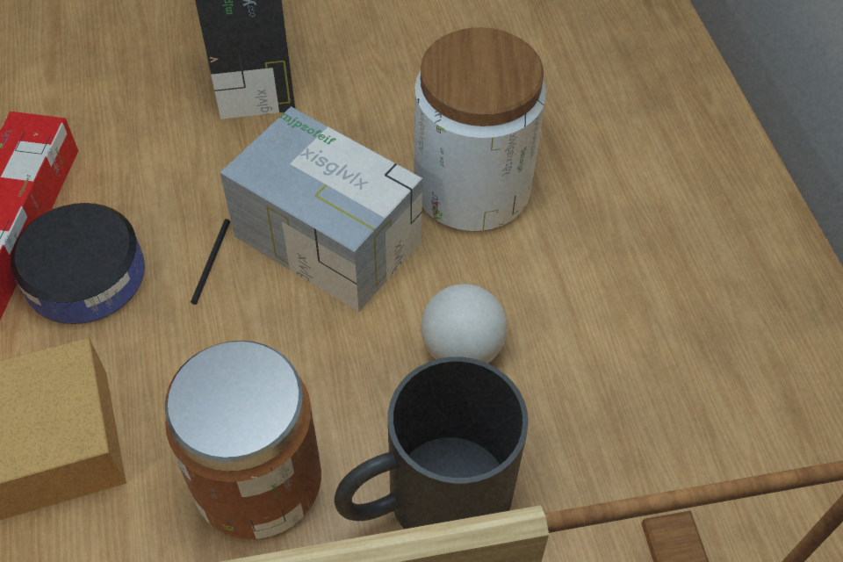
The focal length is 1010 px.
how far the spot at pixel (441,235) from the jar seen at (244,438)
A) 7.6 cm
B) 14.3 cm
C) 26.8 cm
C
What's the camera depth reading for the ball seen at (464,323)?
A) 388.4 cm
B) 116.4 cm
C) 212.7 cm
D) 63.7 cm
D
Between the jar seen at (244,438) and the spot at pixel (14,340), which is at greater depth?
A) the spot at pixel (14,340)
B) the jar seen at (244,438)
A
Tell me the distance from the viewpoint to the spot at pixel (441,235).
A) 74.4 cm
B) 214.9 cm
C) 43.8 cm
D) 126.5 cm
A
How far is it from the ball seen at (464,323) over to the spot at pixel (19,302)?
A) 31.6 cm
B) 62.2 cm
C) 122.5 cm
A
what's the real distance the spot at pixel (282,359) to the spot at pixel (46,289)
A) 21.1 cm
B) 14.5 cm
A
Which one is closer up, the spot at pixel (282,359) or the spot at pixel (464,63)?
A) the spot at pixel (282,359)
B) the spot at pixel (464,63)
A
